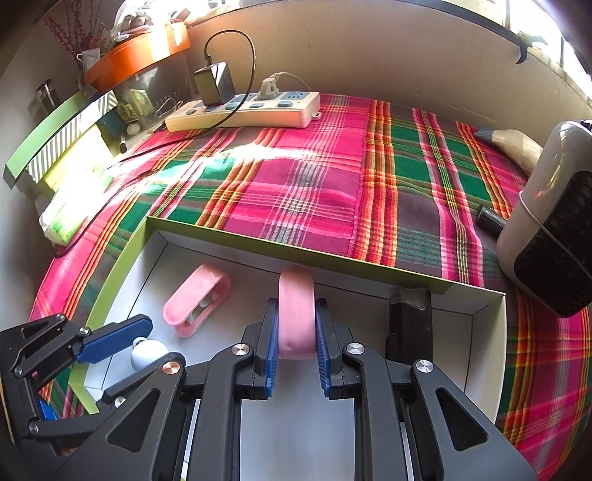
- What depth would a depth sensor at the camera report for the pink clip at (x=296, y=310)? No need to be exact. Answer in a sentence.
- That's 11 cm.
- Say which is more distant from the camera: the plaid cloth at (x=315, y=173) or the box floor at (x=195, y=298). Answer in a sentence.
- The plaid cloth is deeper.
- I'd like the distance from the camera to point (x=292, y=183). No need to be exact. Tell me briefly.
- Somewhere near 19 cm.
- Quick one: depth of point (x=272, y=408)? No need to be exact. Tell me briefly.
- Somewhere near 10 cm.
